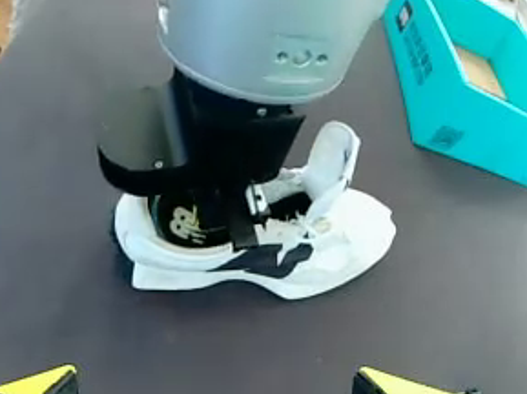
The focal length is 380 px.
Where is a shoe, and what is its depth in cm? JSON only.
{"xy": [307, 252], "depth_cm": 34.7}
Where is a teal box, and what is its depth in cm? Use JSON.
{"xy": [522, 137], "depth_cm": 42.5}
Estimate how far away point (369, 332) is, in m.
0.388
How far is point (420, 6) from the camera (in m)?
0.490
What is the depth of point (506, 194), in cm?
50.6
